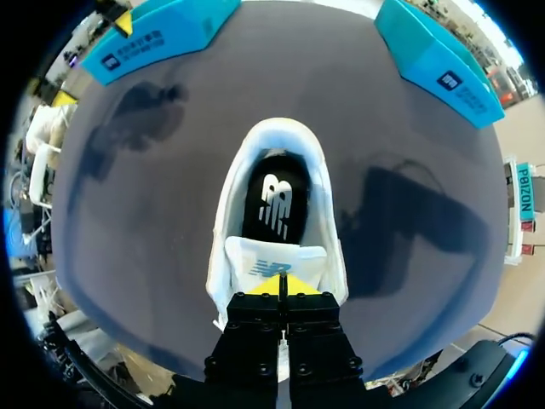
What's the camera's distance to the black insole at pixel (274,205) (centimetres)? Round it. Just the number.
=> 17
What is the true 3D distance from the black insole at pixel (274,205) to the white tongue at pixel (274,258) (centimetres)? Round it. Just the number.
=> 6
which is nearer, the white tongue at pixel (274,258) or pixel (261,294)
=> pixel (261,294)
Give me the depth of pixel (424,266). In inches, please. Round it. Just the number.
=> 9
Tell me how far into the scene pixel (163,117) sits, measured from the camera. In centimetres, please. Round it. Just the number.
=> 21
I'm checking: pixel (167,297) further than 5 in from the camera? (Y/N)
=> Y
